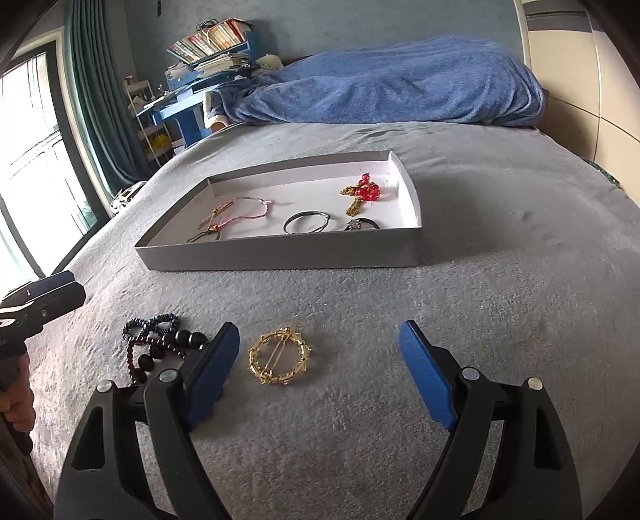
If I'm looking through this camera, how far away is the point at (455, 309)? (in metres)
about 0.148 m
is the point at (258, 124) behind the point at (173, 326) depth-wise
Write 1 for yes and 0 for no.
1
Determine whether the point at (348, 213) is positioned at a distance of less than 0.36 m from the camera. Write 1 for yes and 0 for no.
1
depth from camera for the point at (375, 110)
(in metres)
about 0.725 m
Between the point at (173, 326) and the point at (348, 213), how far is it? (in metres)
about 0.202 m
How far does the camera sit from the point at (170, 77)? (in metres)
about 1.223 m
